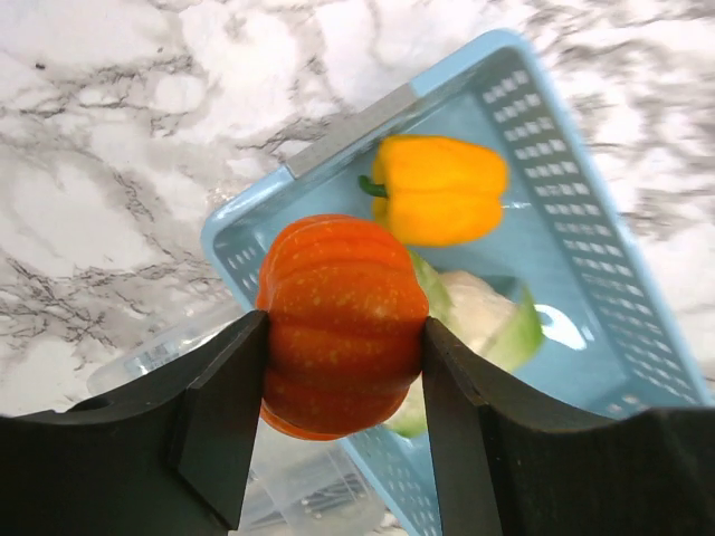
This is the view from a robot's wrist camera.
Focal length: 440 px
1. Measured side to side, is the red-orange toy vegetable larger than 3.8 in?
A: Yes
B: No
B
2. The blue basket at 615,357 to the red-orange toy vegetable at 341,295, how far?
A: 12 in
B: 29 in
C: 19 in
D: 44 in
A
3. how big is the red-orange toy vegetable lengthwise
A: 4 in
B: 7 in
C: 3 in
C
4. Say the depth of the red-orange toy vegetable. A rough figure will do.
5 in
